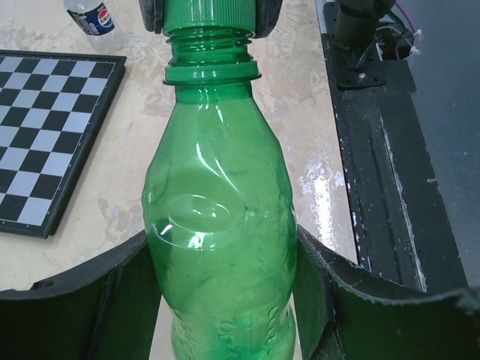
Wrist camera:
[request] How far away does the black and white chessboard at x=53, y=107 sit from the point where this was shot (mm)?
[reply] Approximately 455 mm.
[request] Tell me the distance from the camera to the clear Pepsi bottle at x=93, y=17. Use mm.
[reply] Approximately 456 mm.
